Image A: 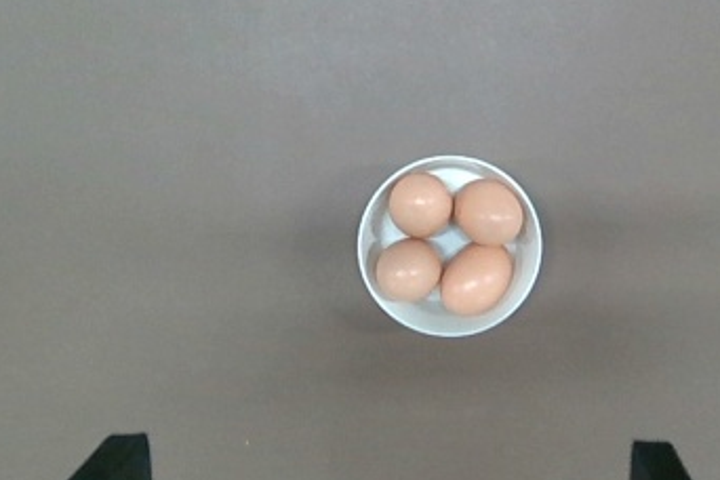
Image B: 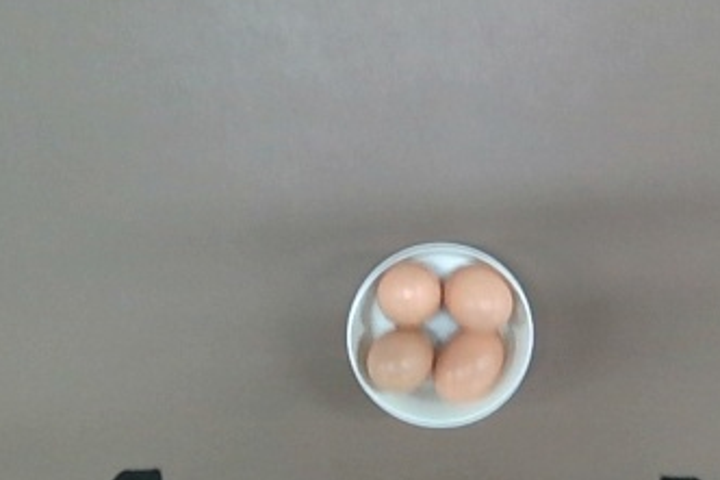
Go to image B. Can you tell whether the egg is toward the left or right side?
right
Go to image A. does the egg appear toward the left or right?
right
